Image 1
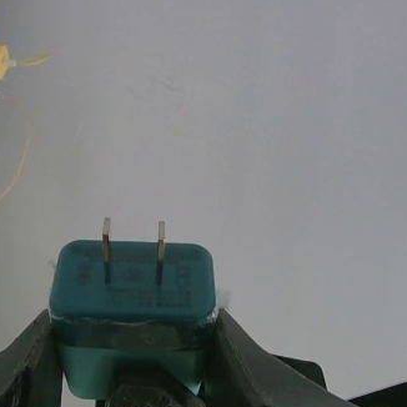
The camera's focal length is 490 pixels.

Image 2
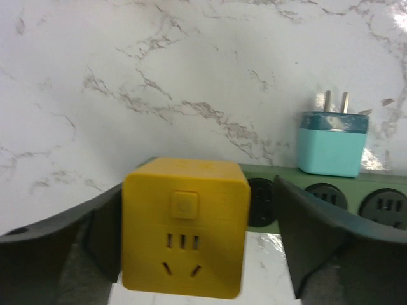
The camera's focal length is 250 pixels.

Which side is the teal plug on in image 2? right
